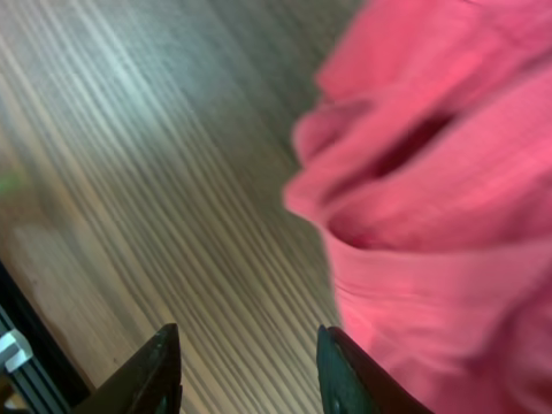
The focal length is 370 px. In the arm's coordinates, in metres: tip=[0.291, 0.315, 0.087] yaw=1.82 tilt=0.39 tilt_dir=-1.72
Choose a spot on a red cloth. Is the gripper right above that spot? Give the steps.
Red cloth: at (468, 196)
Going straight down, the gripper lands at: (325, 233)
Gap right in the image ~ 0.055 m
Gap up in the image ~ 0.024 m
Image right, in the arm's axes = (cos(yaw), sin(yaw)) = (cos(1.82), sin(1.82)) = (-0.247, 0.969)
Image up, in the arm's axes = (-sin(yaw), cos(yaw)) = (-0.969, -0.247)
Move = gap right * image right + gap up * image up = 0.055 * (-0.247, 0.969) + 0.024 * (-0.969, -0.247) = (-0.037, 0.047) m
Goal = tip + move = (0.291, 0.315) + (-0.037, 0.047) = (0.254, 0.362) m
Distance to move = sqrt((-0.037)**2 + 0.047**2) = 0.060 m
Lined up (within 0.02 m)? 0.060 >= 0.02, so no
